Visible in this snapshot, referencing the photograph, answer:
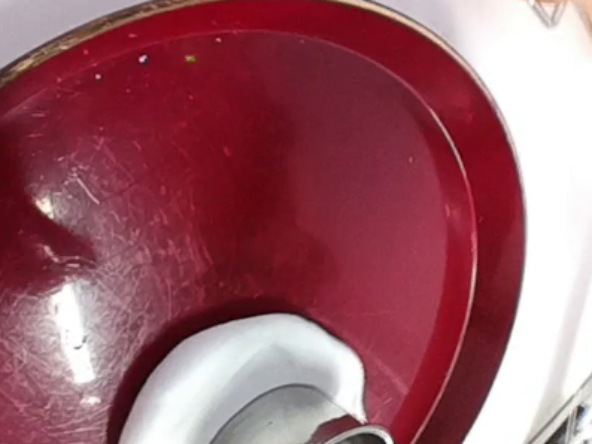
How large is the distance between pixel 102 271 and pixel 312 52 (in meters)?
0.087

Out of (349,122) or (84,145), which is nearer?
(84,145)

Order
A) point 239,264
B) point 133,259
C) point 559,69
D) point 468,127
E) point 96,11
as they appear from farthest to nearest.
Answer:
1. point 559,69
2. point 468,127
3. point 239,264
4. point 133,259
5. point 96,11

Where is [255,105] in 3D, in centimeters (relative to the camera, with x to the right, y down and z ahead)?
(-1.1, -3.3, 14.0)

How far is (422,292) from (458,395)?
73 mm

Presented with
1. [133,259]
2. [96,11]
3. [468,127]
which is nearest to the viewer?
[96,11]

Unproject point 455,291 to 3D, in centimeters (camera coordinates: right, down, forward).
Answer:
(7.9, 3.4, 24.2)

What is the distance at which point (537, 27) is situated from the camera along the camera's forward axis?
0.761 feet

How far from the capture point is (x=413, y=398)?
25.6 cm

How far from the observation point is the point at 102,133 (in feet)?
0.377

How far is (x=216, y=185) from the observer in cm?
14.1

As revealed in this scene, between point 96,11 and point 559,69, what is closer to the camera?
point 96,11

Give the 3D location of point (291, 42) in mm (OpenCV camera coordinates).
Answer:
(0, -51, 140)

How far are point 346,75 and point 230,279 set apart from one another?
0.074 m

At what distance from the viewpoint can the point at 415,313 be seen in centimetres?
22.9

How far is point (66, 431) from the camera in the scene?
13.4 centimetres

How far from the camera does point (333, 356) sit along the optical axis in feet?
0.617

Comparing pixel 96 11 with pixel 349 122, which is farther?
pixel 349 122

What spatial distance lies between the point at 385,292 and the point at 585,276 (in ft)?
0.960

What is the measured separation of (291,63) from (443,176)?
0.308 ft

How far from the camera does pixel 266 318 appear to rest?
0.166 meters

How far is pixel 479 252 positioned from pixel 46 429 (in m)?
0.196

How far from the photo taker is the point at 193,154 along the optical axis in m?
0.133
